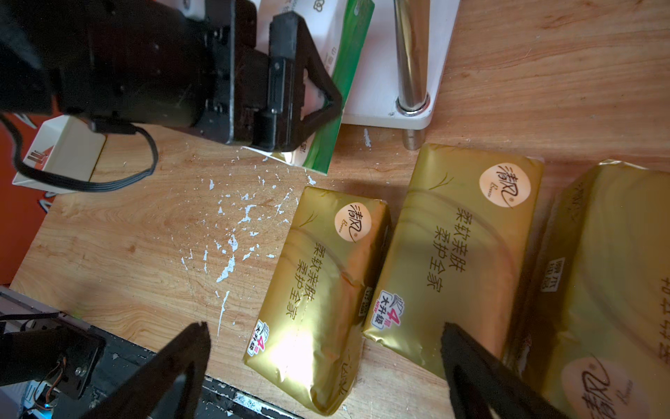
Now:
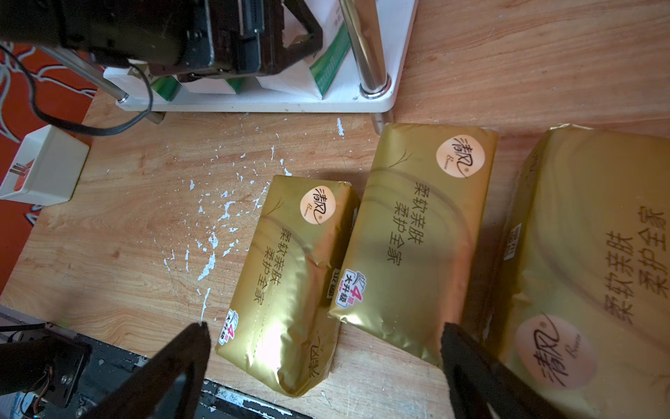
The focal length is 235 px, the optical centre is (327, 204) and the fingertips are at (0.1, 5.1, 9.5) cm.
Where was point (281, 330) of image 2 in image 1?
[314, 347]
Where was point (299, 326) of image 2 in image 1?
[332, 343]
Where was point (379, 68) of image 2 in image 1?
[421, 87]
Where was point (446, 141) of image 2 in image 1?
[490, 168]
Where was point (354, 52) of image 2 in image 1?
[399, 69]
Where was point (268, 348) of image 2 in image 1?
[300, 364]
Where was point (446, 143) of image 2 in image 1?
[490, 170]
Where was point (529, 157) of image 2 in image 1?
[570, 188]
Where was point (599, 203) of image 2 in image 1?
[653, 247]
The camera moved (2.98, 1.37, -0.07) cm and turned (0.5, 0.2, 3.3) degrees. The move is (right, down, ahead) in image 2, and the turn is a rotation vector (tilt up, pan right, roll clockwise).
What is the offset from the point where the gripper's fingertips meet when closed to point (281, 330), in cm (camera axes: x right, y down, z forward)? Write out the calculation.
Match in image 1: (314, 347)
Lens distortion: small
With the camera's turn undone = (314, 347) rotated by (-0.5, -0.2, -3.3) degrees = (321, 350)
Disparity in x = 321 - 281 = 40 px
Pixels from centre = 321 - 327 = -6 px
Depth = (focal length * move right - pixels from centre * move ahead) / disparity = (235 * 2.98 - (-6) * (-0.07)) / 40 = (700.3 - 0.42) / 40 = 699.88 / 40 = 17.5 cm
Right of the camera ≈ -3.5 cm
Down from the camera ≈ 8.8 cm
From the fingertips = (right, down, depth) - fingertips = (-3.5, 8.8, 17.5) - (0.1, 5.1, 9.5) = (-3.6, 3.7, 8.0) cm
Between the fingers? no
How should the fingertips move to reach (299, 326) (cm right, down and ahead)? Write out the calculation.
Match in image 1: (332, 343)
Lens distortion: small
With the camera's turn undone = (332, 343) rotated by (-0.5, -0.2, -3.3) degrees = (339, 345)
Disparity in x = 339 - 299 = 40 px
Pixels from centre = 339 - 327 = 12 px
Depth = (focal length * move right - pixels from centre * move ahead) / disparity = (235 * 2.98 - 12 * (-0.07)) / 40 = (700.3 - (-0.84)) / 40 = 701.14 / 40 = 17.5 cm
Right of the camera ≈ -2.1 cm
Down from the camera ≈ 8.5 cm
From the fingertips = (right, down, depth) - fingertips = (-2.1, 8.5, 17.5) - (0.1, 5.1, 9.5) = (-2.2, 3.4, 8.0) cm
Between the fingers? no
